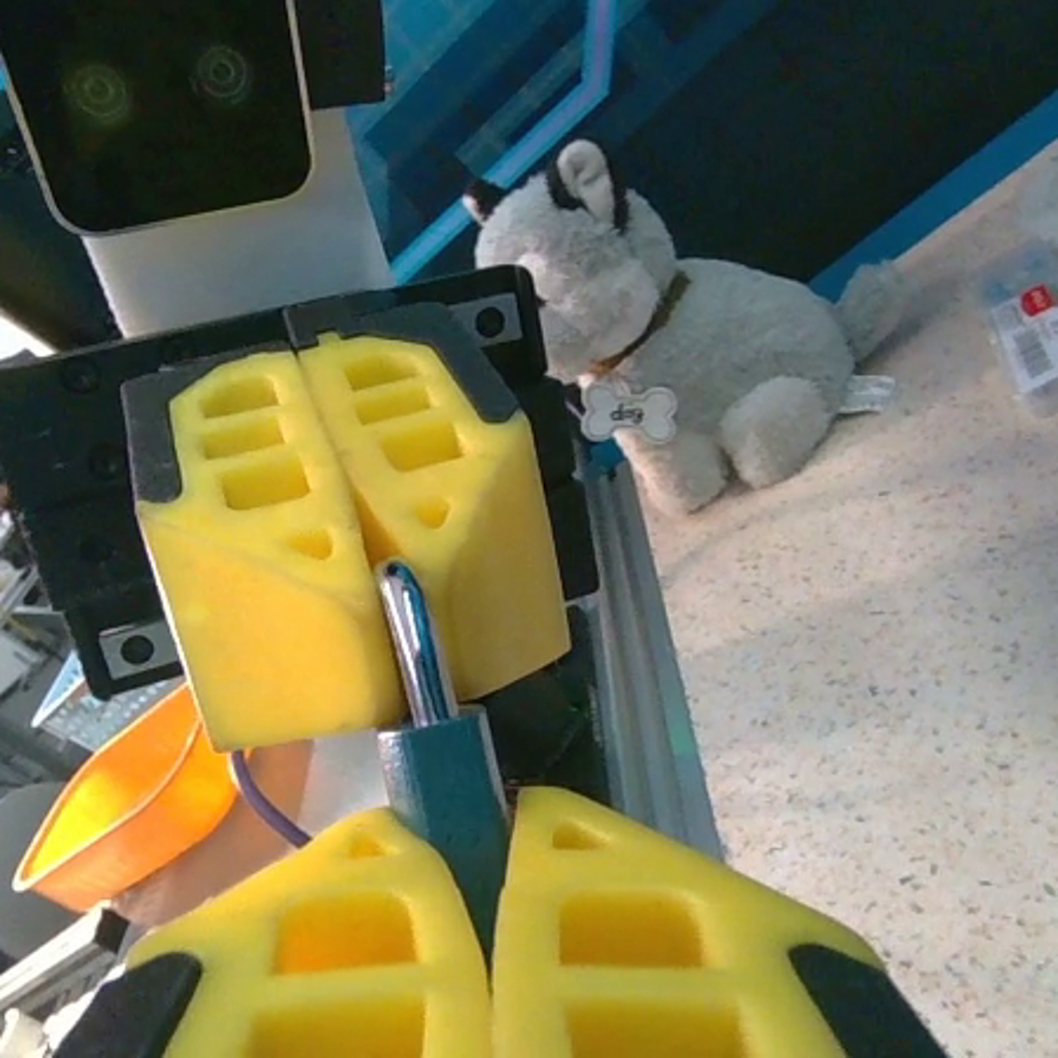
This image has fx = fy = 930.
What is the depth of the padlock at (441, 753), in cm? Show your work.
Physical span: about 1.0 cm
Endpoints: (383, 769), (490, 741)
Span in the image = sqrt((490 - 383)^2 + (769 - 741)^2) = 111 px
Distance from the camera = focal length * physical span / span in the image = 930 * 1.0 / 111 = 8.4 cm
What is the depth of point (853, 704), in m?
0.40
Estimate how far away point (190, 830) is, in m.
0.75
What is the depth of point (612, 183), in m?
0.48
